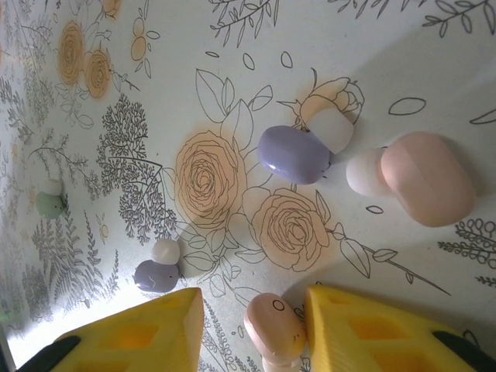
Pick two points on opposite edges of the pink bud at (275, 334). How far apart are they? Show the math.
Actual size ≈ 1.6 cm
Edges: (254, 344), (302, 322)
Size in pixels = sqrt((302 - 254)^2 + (344 - 322)^2) = 53 px
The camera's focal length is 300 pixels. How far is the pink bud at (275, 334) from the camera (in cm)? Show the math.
Distance = focal length * actual size / size in pixels = 300 * 1.6 / 53 = 9.1 cm
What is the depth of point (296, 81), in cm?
9.4
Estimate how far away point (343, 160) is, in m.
0.086
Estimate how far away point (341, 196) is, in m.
0.087
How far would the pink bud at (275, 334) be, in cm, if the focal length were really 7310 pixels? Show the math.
Distance = focal length * actual size / size in pixels = 7310 * 1.6 / 53 = 220.7 cm
